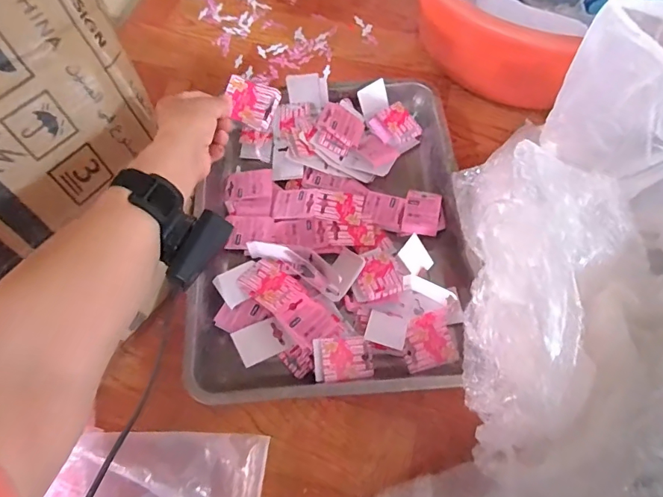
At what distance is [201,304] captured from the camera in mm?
524

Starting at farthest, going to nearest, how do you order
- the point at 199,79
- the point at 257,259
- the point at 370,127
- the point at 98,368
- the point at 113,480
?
the point at 199,79, the point at 370,127, the point at 257,259, the point at 113,480, the point at 98,368

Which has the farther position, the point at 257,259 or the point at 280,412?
the point at 257,259

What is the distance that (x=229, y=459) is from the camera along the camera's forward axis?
436 mm

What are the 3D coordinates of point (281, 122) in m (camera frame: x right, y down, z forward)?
(-0.076, -0.188, 0.656)

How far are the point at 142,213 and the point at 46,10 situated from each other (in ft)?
0.731

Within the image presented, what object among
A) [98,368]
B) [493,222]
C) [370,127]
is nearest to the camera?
[98,368]

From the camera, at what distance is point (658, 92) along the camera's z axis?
35.0cm

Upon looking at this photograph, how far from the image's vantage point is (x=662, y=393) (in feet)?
1.141

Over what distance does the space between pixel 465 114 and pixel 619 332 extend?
44.4cm

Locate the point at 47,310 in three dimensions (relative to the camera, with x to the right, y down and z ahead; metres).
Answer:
(-0.178, 0.039, 0.273)

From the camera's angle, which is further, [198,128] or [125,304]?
[198,128]

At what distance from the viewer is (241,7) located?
806 mm

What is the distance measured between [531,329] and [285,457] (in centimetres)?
30.8

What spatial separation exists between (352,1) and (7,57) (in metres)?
0.650

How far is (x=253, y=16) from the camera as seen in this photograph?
2.615ft

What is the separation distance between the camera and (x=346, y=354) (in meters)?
0.499

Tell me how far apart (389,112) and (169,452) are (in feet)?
1.712

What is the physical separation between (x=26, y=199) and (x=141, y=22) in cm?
53.5

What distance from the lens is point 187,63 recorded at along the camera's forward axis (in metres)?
0.745

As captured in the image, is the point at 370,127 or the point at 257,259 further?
the point at 370,127

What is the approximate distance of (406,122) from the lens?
0.657 metres

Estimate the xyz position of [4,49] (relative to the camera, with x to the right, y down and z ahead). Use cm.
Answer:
(-28.3, -17.2, 37.6)
